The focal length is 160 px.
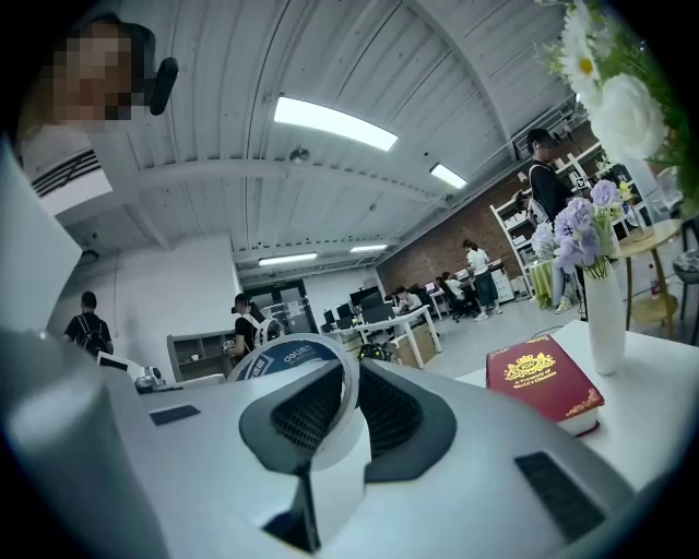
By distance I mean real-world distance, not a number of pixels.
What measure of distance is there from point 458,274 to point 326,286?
3644mm

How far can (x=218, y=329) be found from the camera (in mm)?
1770

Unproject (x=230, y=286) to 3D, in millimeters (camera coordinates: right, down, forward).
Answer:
(-1691, 99, 2069)

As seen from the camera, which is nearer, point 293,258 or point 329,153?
point 329,153

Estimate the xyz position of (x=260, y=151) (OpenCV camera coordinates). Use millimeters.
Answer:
(-966, -1400, 1401)

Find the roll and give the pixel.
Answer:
[286, 355]

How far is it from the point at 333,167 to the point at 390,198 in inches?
59.71

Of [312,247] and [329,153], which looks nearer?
[329,153]

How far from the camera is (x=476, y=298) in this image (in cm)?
327.7

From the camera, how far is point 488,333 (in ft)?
6.592

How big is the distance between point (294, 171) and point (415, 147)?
1.801 metres

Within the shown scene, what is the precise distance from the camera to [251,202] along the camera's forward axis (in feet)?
6.656

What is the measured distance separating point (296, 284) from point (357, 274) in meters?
1.979

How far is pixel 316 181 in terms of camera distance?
213.4cm

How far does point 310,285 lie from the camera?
4.609m

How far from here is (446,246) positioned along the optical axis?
4.096 meters

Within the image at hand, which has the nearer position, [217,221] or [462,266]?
[217,221]

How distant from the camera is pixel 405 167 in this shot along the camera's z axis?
2364 millimetres
